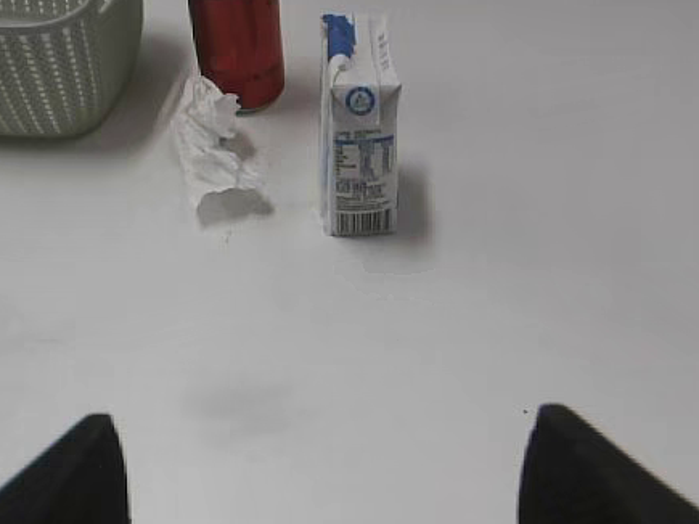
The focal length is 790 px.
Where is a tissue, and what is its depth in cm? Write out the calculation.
Position in the image: (206, 118)
Opposite edges: (176, 149), (235, 130)
Span in pixels = sqrt((235 - 176)**2 + (149 - 130)**2) = 62 px
Real span ~ 3.7 cm
Distance = focal length * real span / span in pixels = 790 * 3.7 / 62 = 47.1 cm
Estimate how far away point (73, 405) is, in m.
0.391
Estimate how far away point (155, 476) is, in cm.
36.8
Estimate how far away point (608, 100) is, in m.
0.531
